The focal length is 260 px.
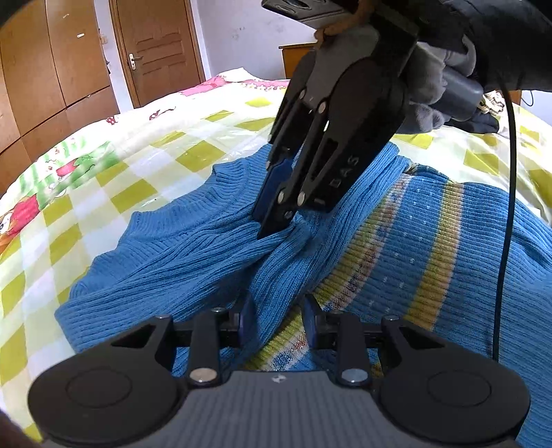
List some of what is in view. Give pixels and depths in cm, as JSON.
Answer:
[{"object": "sleeve", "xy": [193, 261], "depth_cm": 18.2}]

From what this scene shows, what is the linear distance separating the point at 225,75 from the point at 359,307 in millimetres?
1229

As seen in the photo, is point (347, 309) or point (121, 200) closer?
point (347, 309)

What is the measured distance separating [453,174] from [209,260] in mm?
285

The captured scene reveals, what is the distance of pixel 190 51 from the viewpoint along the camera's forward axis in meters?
2.214

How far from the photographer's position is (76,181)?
33.5 centimetres

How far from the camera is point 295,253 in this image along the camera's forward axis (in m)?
0.179

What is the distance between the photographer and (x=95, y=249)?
22.5 cm

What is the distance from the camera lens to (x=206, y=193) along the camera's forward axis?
0.267m

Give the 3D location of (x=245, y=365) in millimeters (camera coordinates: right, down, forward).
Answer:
(-19, 73, 135)

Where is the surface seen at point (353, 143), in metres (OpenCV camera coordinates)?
(0.032, -0.041, 0.102)

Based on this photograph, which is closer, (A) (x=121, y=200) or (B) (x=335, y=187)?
(B) (x=335, y=187)

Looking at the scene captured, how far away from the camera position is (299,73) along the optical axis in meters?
0.166

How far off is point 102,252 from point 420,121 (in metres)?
0.291

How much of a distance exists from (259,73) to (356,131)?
251.3 centimetres

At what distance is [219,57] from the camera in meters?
2.276

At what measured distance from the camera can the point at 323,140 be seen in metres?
0.121

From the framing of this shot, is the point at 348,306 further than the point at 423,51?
Yes
